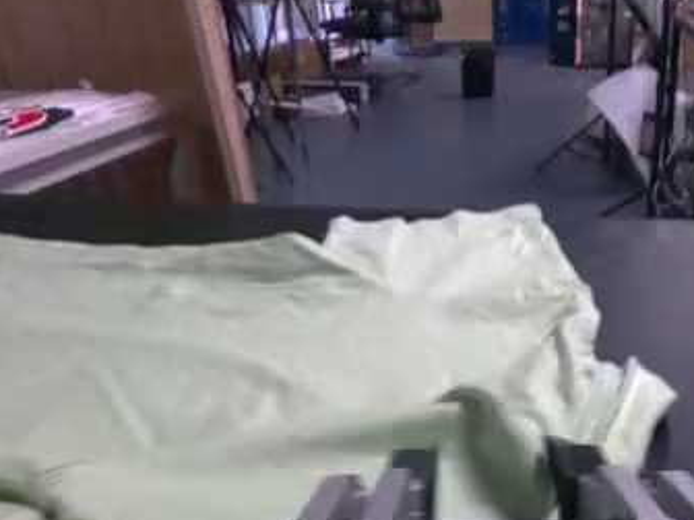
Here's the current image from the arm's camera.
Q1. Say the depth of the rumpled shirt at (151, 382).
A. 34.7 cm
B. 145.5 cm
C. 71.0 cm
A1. A

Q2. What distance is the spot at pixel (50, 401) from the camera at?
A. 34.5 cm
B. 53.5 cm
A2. A

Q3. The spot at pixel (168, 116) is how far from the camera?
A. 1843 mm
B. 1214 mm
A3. B

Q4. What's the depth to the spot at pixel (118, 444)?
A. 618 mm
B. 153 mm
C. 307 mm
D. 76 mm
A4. C

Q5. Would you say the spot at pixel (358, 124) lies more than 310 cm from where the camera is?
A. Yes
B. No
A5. A

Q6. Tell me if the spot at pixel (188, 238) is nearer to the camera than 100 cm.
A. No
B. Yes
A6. B

